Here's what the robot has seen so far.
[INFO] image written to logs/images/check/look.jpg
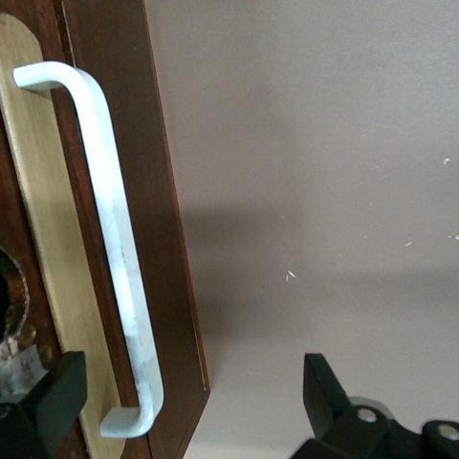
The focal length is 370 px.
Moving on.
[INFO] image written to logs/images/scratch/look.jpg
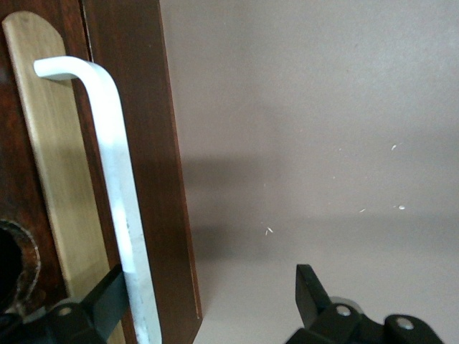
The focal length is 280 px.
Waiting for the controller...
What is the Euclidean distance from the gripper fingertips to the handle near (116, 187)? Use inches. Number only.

3.2

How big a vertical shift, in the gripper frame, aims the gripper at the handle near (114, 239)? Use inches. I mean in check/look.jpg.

2.4 up

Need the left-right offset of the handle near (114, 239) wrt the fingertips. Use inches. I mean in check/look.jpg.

1.3 to the left

